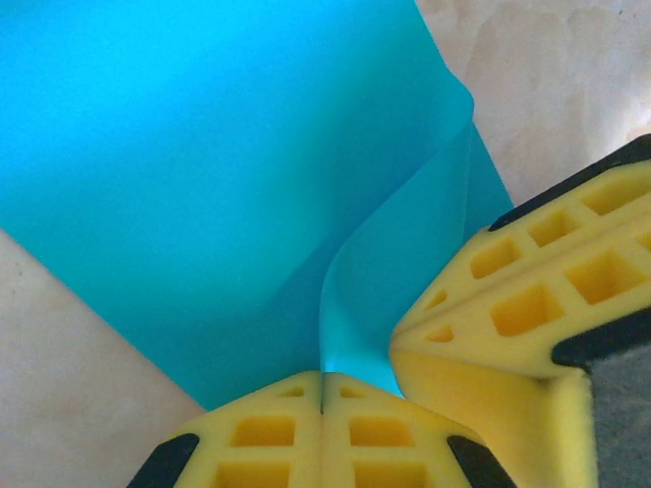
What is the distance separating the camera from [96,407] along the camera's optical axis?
0.074 metres

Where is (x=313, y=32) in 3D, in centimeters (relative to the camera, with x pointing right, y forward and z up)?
(-0.1, 8.6, 4.7)

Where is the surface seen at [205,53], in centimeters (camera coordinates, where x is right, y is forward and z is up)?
(-2.2, 7.7, 3.8)

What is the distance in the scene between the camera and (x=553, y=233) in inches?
3.19

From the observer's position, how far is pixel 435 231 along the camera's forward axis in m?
0.102

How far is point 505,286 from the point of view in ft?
0.233

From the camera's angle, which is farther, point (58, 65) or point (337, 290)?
point (337, 290)

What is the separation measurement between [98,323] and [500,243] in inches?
3.22

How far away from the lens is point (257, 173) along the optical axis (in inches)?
3.30

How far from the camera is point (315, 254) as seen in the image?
0.091 m

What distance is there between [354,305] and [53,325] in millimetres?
60

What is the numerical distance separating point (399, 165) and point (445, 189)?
0.57 inches

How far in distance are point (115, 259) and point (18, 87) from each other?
0.032 metres

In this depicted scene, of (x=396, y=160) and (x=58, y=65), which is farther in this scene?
(x=396, y=160)

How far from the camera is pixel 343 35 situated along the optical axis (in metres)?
0.089

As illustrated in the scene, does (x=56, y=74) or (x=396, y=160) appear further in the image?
(x=396, y=160)

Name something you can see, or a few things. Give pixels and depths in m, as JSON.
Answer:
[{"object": "sheet", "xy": [204, 153], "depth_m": 0.079}]

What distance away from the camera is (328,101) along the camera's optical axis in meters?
0.089
